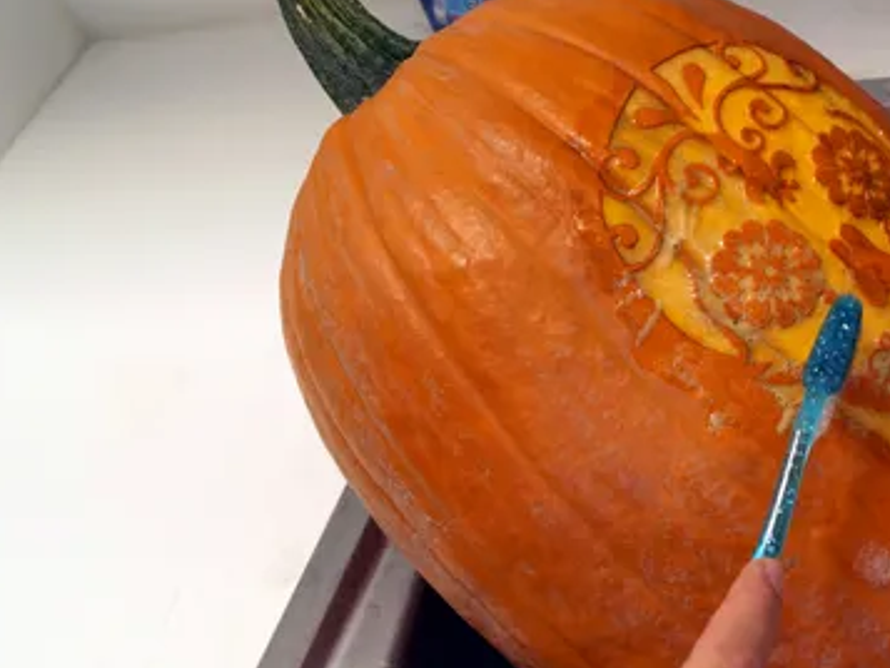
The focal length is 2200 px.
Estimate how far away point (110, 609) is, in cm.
98.8
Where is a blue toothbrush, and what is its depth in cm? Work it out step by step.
Pixel: (811, 415)
Opposite edges: (764, 559), (851, 295)
Apparent size = sqrt((851 - 764)^2 + (559 - 295)^2) = 278 px
Physical size: about 9.1 cm
Depth = focal length * physical size / apparent size = 2200 * 9.1 / 278 = 72.0 cm
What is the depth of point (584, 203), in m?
0.75
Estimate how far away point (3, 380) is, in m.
1.13
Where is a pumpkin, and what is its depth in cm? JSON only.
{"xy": [666, 350], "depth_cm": 73.5}
